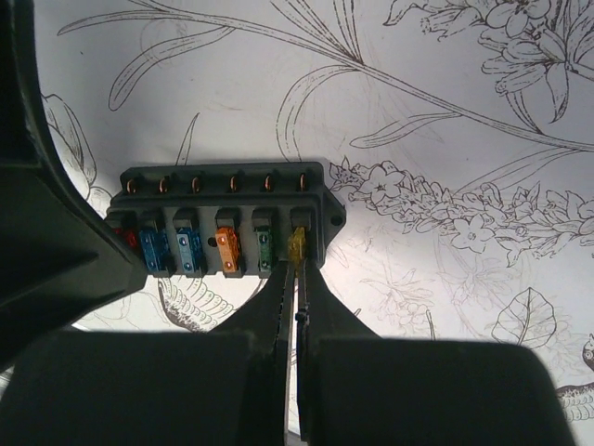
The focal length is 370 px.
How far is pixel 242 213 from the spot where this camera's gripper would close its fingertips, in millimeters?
30

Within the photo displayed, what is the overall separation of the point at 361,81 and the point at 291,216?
0.205 ft

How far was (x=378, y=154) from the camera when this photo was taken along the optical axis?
162 mm

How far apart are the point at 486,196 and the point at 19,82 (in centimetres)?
17.2

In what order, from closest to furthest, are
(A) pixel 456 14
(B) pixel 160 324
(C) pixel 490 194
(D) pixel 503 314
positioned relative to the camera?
(A) pixel 456 14
(C) pixel 490 194
(D) pixel 503 314
(B) pixel 160 324

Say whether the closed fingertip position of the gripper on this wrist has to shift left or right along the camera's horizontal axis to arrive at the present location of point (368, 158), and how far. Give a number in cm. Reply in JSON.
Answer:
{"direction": "right", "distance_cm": 3.6}

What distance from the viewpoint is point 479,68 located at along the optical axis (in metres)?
0.143

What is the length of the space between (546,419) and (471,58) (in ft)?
0.481

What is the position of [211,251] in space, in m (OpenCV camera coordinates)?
(-0.039, 0.012, 0.162)

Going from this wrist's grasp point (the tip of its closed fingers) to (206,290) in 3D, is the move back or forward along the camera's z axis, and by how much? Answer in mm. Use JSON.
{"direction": "forward", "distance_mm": 55}

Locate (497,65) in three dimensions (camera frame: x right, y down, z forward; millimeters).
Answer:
(78, -63, 143)

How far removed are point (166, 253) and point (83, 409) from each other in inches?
5.38

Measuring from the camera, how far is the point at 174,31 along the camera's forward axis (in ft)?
0.479

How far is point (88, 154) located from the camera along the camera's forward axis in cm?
17.3

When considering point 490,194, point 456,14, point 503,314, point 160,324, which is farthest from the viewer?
point 160,324

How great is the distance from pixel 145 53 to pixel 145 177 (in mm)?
53

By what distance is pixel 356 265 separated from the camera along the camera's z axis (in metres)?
0.189

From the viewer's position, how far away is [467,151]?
15.9 cm

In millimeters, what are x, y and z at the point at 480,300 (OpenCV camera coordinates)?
(96, 40, 193)

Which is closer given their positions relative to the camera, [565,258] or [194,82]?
[194,82]

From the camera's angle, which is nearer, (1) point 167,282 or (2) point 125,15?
(2) point 125,15

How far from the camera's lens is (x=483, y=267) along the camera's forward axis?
18.4cm

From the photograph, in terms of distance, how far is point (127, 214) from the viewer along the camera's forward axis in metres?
0.154

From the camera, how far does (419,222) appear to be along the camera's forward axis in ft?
0.575

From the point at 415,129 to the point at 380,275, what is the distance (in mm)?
76

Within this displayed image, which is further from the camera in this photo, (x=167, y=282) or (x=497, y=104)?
(x=167, y=282)

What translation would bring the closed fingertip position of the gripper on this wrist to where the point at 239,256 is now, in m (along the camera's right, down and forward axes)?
(-0.020, -0.004, 0.008)
